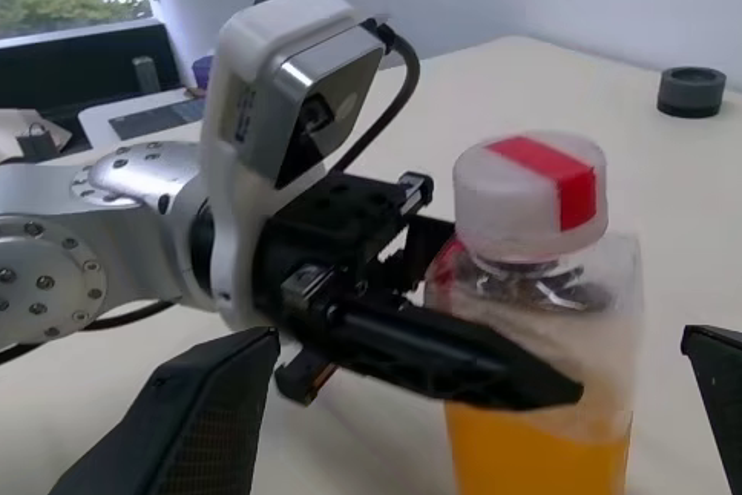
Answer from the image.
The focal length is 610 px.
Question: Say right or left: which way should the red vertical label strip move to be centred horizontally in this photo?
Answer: left

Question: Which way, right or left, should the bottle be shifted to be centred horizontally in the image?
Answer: left

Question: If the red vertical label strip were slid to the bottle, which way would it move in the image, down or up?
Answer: down

